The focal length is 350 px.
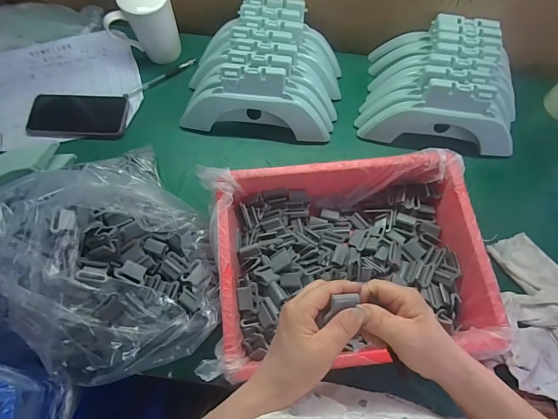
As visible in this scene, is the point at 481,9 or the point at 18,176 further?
the point at 481,9

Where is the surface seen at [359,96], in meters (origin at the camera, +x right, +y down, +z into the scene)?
(0.144, -0.203, 0.630)

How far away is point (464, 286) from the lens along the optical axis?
469 mm

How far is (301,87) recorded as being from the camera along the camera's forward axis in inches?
21.99

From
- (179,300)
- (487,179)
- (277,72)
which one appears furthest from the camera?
(487,179)

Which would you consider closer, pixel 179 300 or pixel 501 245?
pixel 179 300

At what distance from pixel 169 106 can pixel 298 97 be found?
9.22 inches

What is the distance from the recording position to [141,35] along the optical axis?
58.3 cm

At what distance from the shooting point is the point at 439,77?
0.523 meters

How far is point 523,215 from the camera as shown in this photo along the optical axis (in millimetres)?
567

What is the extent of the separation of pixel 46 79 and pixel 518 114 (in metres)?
0.816

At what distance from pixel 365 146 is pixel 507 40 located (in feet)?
0.965

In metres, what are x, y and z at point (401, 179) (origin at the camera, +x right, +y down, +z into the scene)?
(0.184, -0.045, 0.526)

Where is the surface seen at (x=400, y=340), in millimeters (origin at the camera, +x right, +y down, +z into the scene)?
(106, 114, 305)

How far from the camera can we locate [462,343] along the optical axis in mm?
408

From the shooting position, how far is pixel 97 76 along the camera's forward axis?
61.9cm

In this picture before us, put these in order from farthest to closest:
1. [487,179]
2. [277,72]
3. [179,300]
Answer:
[487,179] → [277,72] → [179,300]

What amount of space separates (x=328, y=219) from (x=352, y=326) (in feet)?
0.816

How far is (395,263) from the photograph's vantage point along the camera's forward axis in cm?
49.4

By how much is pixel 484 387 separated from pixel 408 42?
536 millimetres

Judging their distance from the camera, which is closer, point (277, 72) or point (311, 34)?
point (277, 72)

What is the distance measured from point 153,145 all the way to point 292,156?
9.31 inches

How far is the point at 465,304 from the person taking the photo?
46.0 centimetres
